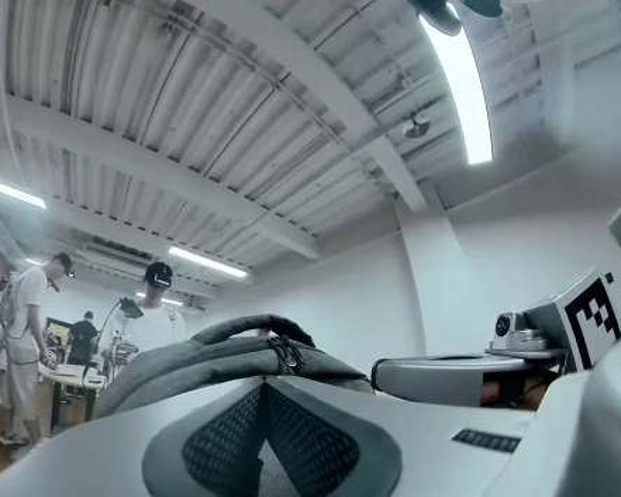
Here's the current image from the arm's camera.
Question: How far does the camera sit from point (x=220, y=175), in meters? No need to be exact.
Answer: approx. 2.19 meters

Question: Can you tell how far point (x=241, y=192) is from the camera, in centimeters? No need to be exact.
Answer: approx. 246 centimeters

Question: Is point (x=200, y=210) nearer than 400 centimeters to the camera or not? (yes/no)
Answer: yes

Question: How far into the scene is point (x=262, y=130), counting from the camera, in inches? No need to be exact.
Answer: approx. 72 inches

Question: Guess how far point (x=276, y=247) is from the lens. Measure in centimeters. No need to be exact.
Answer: approx. 369 centimeters

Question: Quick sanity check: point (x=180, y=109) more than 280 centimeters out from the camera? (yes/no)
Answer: no

